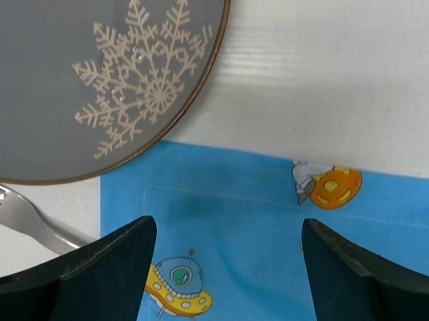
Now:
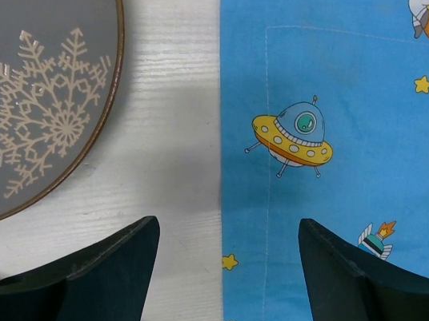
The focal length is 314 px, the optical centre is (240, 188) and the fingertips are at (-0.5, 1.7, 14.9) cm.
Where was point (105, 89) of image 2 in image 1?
[203, 59]
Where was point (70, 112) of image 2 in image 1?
[165, 80]
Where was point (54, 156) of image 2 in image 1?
[145, 122]
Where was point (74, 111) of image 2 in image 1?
[169, 79]
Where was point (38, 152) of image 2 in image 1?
[130, 117]
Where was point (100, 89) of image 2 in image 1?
[198, 59]
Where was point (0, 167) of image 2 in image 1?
[94, 128]
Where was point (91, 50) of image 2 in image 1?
[194, 20]
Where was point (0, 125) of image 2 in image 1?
[99, 88]
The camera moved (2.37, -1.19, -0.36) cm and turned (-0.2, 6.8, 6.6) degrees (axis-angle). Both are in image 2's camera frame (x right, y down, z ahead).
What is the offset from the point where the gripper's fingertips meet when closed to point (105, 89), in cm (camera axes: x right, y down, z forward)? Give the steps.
Same point in image 1: (203, 59)
Lens distortion: small
With the camera's turn undone = (203, 59) rotated by (0.2, -6.8, -6.6) degrees = (149, 62)
Disparity in x = 149 - 105 = 44 px
Pixels from centre = 149 - 240 = -91 px
Depth = (focal length × move right - pixels from centre × move ahead) / disparity = (314 × 2.37 - (-91) × (-0.36)) / 44 = (744.18 - 32.76) / 44 = 711.42 / 44 = 16.2 cm
Right of the camera = (x - centre x) × depth / focal length = (105 - 240) × 16.2 / 314 = -7.0 cm
Down from the camera = (y - centre y) × depth / focal length = (89 - 188) × 16.2 / 314 = -5.1 cm
From the fingertips = (right, down, depth) - fingertips = (-7.0, -5.1, 16.2) - (-0.5, 1.7, 14.9) = (-6.5, -6.8, 1.3) cm
If I closed now, would that point be between the fingertips? no
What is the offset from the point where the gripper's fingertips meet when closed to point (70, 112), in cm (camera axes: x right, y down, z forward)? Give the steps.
Same point in image 1: (165, 80)
Lens distortion: small
With the camera's turn undone = (165, 80) rotated by (0.2, -6.8, -6.6) degrees = (112, 86)
Disparity in x = 112 - 70 = 42 px
Pixels from centre = 112 - 240 = -128 px
Depth = (focal length × move right - pixels from centre × move ahead) / disparity = (314 × 2.37 - (-128) × (-0.36)) / 42 = (744.18 - 46.08) / 42 = 698.1 / 42 = 16.6 cm
Right of the camera = (x - centre x) × depth / focal length = (70 - 240) × 16.6 / 314 = -9.0 cm
Down from the camera = (y - centre y) × depth / focal length = (112 - 188) × 16.6 / 314 = -4.0 cm
From the fingertips = (right, down, depth) - fingertips = (-9.0, -4.0, 16.6) - (-0.5, 1.7, 14.9) = (-8.5, -5.7, 1.7) cm
If I closed now, would that point be between the fingertips? no
